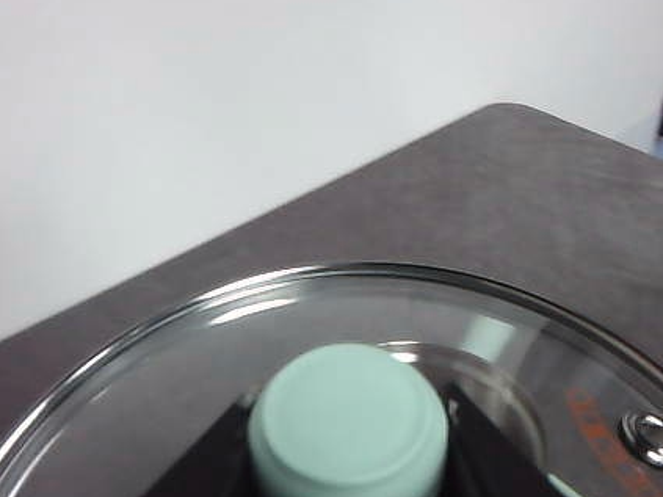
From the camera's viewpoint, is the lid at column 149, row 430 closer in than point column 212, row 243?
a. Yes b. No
a
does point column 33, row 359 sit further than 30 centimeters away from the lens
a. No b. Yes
b
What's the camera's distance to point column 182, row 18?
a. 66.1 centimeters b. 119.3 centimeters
a
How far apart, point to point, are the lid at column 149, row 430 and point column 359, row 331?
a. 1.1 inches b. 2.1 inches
b
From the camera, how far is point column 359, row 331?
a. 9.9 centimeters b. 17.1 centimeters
b
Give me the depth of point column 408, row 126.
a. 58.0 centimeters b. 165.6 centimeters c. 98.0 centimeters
c
